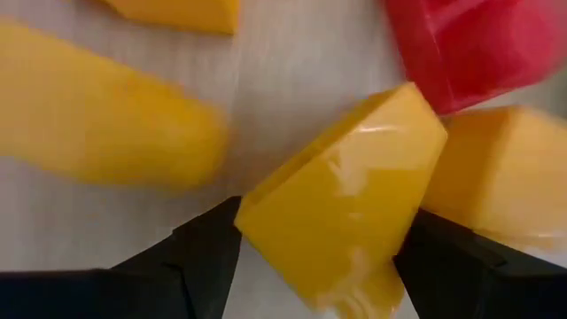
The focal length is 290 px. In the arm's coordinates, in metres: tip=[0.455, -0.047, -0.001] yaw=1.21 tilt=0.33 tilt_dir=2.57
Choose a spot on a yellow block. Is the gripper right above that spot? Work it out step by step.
Yellow block: at (340, 195)
Going straight down, the gripper lands at: (311, 209)
Offset right in the picture ≈ 0.002 m
Offset up in the picture ≈ 0.010 m
Picture right, in the arm's axes = (cos(yaw), sin(yaw)) = (cos(1.21), sin(1.21)) = (0.353, 0.936)
Picture up, in the arm's axes = (-sin(yaw), cos(yaw)) = (-0.936, 0.353)
Move = offset right · picture right + offset up · picture up = 0.002 · (0.353, 0.936) + 0.010 · (-0.936, 0.353) = (-0.009, 0.005) m
Goal = tip + move = (0.455, -0.047) + (-0.009, 0.005) = (0.446, -0.042) m
Distance to move = √((-0.009)² + 0.005²) = 0.010 m
Lined up (within 0.02 m)? 0.010 < 0.02, so yes
